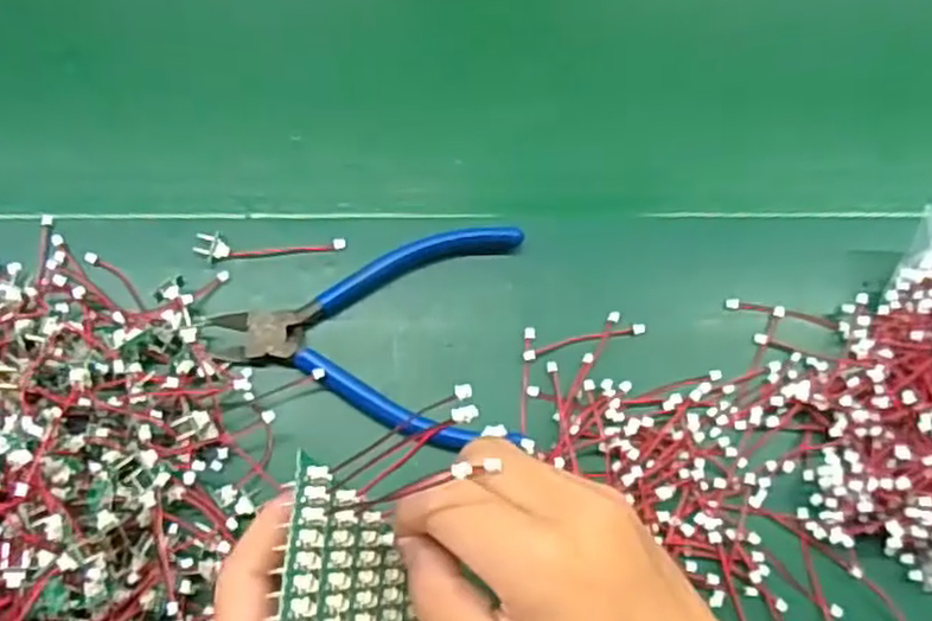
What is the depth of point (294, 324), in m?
0.38
